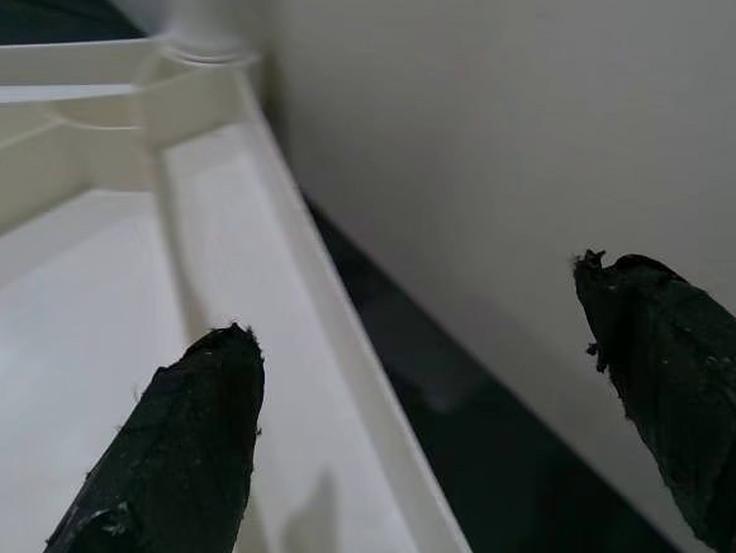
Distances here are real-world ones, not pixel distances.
Q: How far would I have to move to get from the point at x=674, y=415 to the point at x=202, y=534 in a straight line?
A: About 7.1 cm
Q: Tell me the distance between the camera and the point at x=183, y=486.
A: About 7.0 cm
Q: the point at x=722, y=466 or the point at x=250, y=430 nearer to camera
A: The point at x=722, y=466
Q: Based on this photo, what's the distance between the point at x=183, y=486 and the point at x=722, y=466?
A: About 7.1 cm
Q: Find the real distance, not the image one, between the point at x=180, y=411 and the point at x=250, y=430.
A: About 2.4 cm
Q: Range to the point at x=180, y=411?
A: About 7.4 cm
Q: Can you tell how far the point at x=202, y=534 is from the camera?
A: About 7.3 cm
Q: Guess how far the point at x=674, y=415 is from the lens.
A: About 7.6 cm
